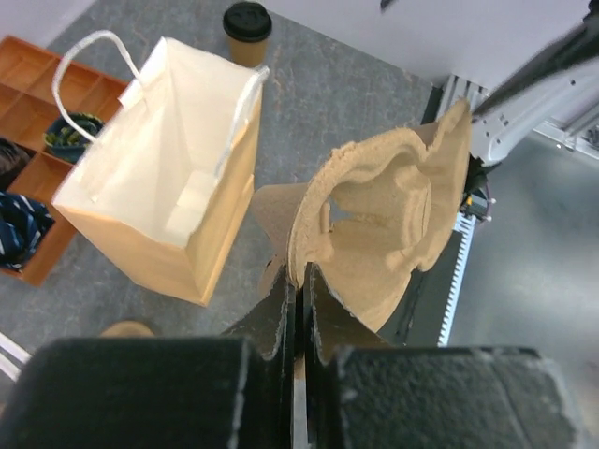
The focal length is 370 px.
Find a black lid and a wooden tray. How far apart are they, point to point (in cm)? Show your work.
Black lid: at (246, 21), depth ≈ 63.9 cm
Wooden tray: at (28, 65), depth ≈ 61.4 cm
Gap across the image ≈ 37.6 cm
Depth gap = 63.9 − 61.4 = 2.5 cm
Distance = √(gap across the image² + depth gap²) = √(37.6² + 2.5²) = 37.7 cm
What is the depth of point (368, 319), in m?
0.19
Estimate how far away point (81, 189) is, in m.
0.32
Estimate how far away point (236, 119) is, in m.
0.35
